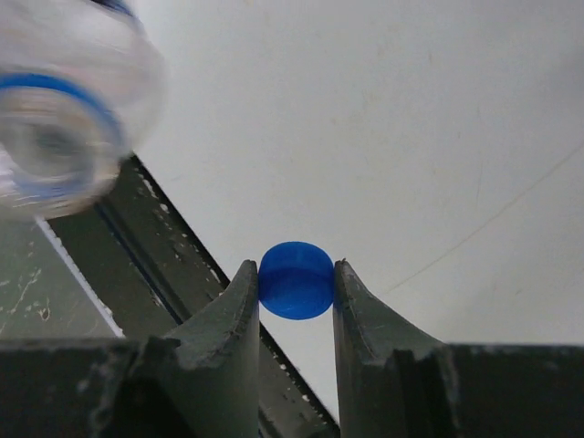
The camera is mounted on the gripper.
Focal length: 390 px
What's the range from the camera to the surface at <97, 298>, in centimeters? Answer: 39.4 centimeters, roughly.
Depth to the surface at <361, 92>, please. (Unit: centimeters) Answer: Close to 30.6 centimeters.
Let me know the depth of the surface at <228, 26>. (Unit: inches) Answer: Close to 13.1 inches.
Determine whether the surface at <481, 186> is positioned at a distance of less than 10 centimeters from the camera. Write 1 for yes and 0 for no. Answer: 0
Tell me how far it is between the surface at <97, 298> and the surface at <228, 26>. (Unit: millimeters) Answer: Best guess: 287 millimeters.
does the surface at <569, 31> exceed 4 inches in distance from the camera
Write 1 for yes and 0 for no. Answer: 1
